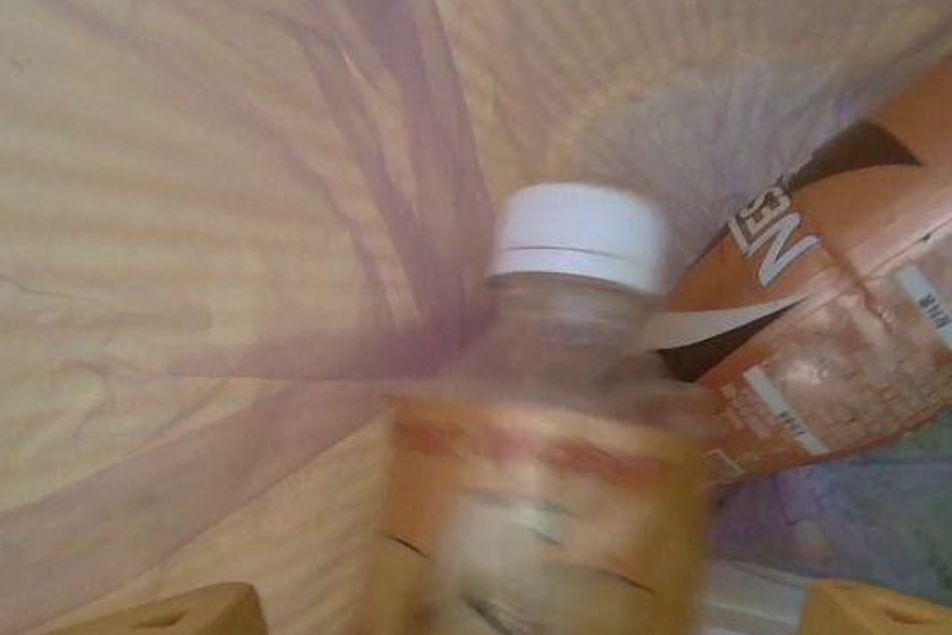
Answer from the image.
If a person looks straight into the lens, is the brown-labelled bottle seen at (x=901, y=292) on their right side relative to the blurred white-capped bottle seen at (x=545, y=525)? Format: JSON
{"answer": "no"}
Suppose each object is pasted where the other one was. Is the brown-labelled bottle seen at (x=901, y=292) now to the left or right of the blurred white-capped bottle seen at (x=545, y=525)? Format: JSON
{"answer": "left"}
